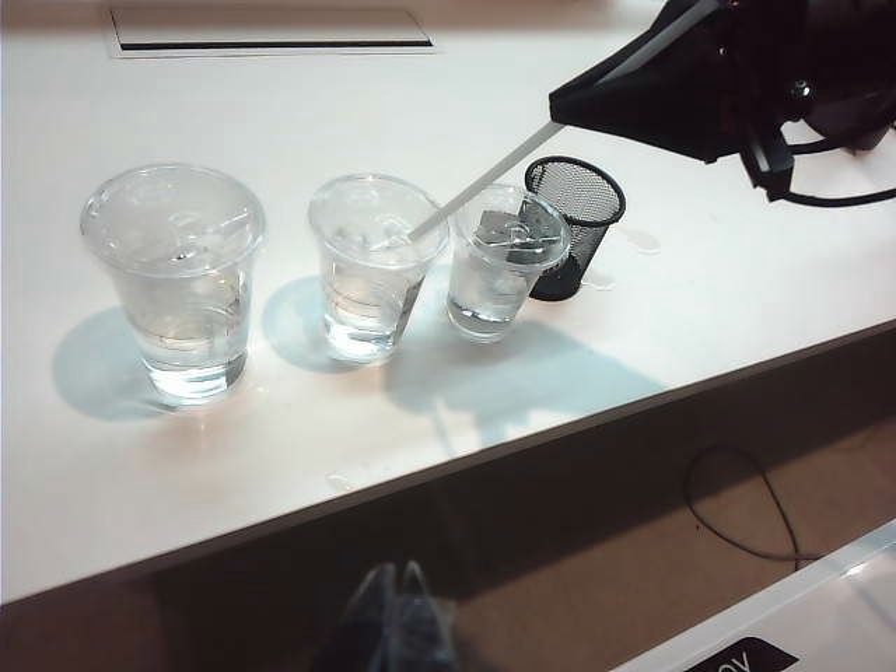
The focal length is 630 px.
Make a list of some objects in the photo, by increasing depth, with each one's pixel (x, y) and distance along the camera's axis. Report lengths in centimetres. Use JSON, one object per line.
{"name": "clear plastic cup", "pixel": [177, 242], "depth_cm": 35.2}
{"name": "clear plastic cup", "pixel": [373, 275], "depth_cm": 42.1}
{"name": "clear plastic cup", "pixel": [506, 237], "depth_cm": 48.1}
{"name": "black mesh pen holder", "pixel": [590, 200], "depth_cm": 58.1}

